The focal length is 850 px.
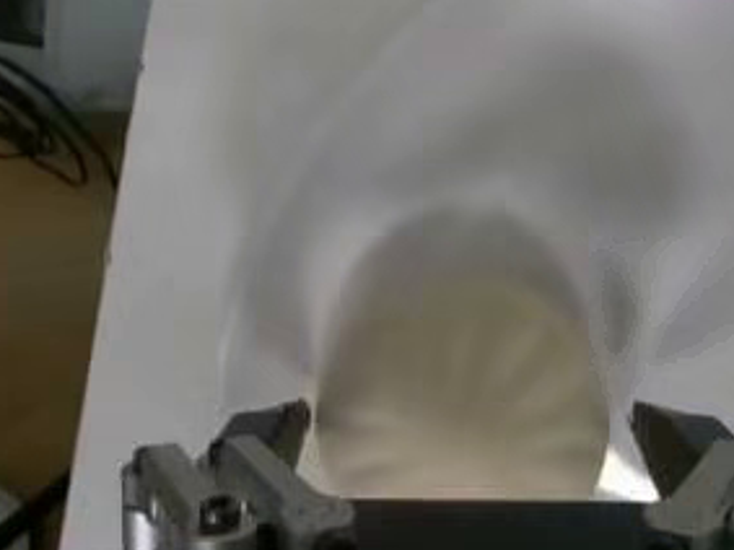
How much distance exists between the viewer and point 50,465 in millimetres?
1090

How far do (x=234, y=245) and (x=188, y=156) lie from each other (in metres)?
0.03

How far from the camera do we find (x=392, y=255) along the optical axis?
247 mm

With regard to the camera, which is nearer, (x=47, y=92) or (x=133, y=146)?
(x=133, y=146)

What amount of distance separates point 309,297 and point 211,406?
0.173 ft

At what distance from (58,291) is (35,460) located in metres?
0.21

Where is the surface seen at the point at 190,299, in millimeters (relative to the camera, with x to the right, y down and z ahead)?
(-54, 7, 269)

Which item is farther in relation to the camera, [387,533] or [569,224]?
[569,224]

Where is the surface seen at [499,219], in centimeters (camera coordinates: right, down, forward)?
(3.9, -1.7, 24.8)

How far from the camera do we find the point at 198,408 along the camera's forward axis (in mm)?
271

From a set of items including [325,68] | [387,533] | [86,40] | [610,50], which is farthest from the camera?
[86,40]

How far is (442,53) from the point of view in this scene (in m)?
0.23

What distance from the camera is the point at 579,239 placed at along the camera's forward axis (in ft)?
0.81

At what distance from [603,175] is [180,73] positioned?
133 mm

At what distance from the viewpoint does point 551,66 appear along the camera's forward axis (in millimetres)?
234

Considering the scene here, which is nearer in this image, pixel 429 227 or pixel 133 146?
pixel 429 227

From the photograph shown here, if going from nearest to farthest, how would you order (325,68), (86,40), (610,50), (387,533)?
(387,533), (610,50), (325,68), (86,40)

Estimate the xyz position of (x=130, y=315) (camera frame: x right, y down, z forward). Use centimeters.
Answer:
(-7.3, 1.2, 27.2)

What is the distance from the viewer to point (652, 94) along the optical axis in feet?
0.78

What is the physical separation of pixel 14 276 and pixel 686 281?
3.219 feet

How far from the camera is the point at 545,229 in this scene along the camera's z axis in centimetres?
24.8

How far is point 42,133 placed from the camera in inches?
35.27
